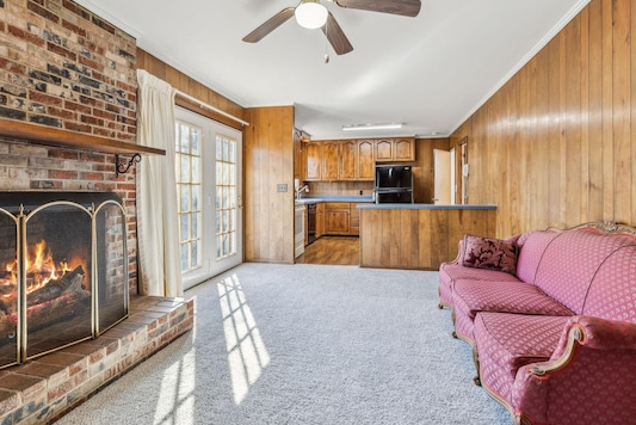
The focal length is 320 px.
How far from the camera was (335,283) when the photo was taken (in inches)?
150

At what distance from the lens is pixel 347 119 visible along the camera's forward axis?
5.70 meters

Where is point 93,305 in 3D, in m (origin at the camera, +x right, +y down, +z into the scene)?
(-1.33, 0.54, 1.95)

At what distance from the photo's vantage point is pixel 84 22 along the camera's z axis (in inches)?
86.2

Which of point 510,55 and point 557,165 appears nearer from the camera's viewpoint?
point 557,165

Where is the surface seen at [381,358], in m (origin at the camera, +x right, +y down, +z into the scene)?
(0.41, 0.95, 2.10)

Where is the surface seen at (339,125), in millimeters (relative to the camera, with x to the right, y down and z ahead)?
(435, -1734, 6227)

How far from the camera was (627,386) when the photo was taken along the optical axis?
3.61 feet

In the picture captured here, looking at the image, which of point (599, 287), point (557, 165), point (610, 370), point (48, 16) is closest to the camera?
point (610, 370)

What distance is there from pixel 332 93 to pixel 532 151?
95.3 inches

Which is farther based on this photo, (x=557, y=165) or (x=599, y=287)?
(x=557, y=165)

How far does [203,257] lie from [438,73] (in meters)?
3.45

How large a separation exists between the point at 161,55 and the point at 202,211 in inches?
67.8

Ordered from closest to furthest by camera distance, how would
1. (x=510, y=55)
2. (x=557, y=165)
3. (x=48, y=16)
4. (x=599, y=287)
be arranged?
(x=599, y=287), (x=48, y=16), (x=557, y=165), (x=510, y=55)

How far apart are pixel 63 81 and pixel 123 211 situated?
0.92 m

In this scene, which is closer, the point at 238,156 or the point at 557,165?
the point at 557,165

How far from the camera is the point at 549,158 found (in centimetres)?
257

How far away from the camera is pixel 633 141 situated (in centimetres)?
167

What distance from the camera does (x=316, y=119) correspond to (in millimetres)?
5662

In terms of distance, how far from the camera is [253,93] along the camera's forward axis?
13.6 feet

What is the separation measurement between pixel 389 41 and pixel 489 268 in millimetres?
2136

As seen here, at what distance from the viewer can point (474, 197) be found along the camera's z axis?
502cm

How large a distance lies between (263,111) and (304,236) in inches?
102
